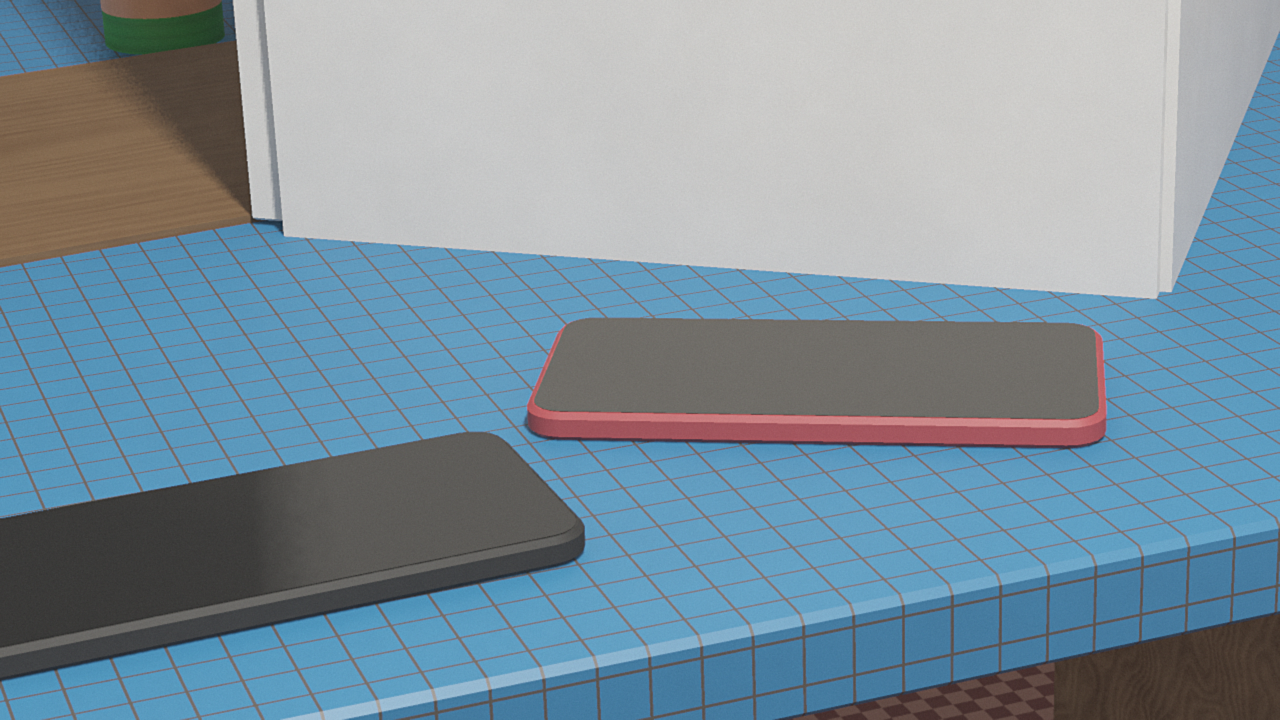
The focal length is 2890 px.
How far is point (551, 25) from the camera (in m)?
0.894
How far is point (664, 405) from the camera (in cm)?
78.1
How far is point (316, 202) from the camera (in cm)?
94.2
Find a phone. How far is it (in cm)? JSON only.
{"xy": [823, 382], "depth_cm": 79.2}
